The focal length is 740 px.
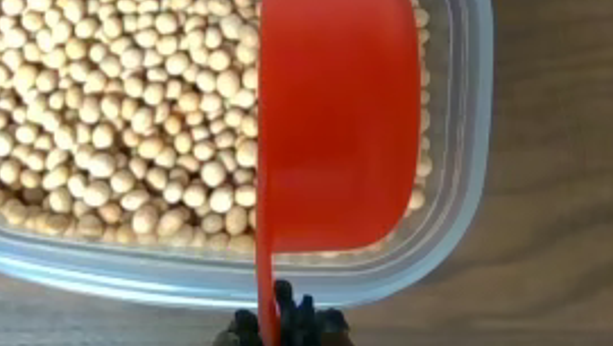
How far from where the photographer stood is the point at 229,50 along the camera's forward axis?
0.214m

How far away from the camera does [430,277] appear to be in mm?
273

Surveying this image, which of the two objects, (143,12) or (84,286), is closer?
(84,286)

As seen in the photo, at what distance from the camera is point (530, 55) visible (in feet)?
0.914

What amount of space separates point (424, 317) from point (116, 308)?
0.361 feet

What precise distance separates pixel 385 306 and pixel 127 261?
110 mm

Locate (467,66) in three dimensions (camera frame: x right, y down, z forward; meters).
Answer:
(0.044, -0.030, 0.206)

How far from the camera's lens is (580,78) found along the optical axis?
0.281 meters

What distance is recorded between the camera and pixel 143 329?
0.856 ft

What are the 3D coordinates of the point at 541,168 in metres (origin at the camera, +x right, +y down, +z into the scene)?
(0.086, -0.002, 0.278)

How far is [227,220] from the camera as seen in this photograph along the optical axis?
0.210m

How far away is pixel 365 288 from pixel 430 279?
80 mm

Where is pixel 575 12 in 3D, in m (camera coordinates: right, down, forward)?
(0.102, -0.061, 0.281)

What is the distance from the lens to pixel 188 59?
21.1cm

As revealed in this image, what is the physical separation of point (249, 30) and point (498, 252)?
0.128 m

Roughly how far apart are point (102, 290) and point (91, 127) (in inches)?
1.83

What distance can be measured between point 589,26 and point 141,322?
199mm

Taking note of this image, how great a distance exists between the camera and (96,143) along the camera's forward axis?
0.669 feet

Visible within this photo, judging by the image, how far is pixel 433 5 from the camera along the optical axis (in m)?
0.212
